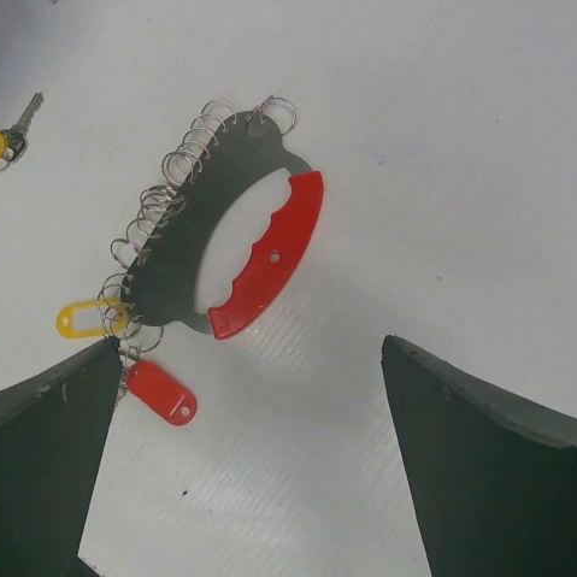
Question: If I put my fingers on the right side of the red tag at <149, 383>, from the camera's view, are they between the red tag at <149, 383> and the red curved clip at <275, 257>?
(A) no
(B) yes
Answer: B

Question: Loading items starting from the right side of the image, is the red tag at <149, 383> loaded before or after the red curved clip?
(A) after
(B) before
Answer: A

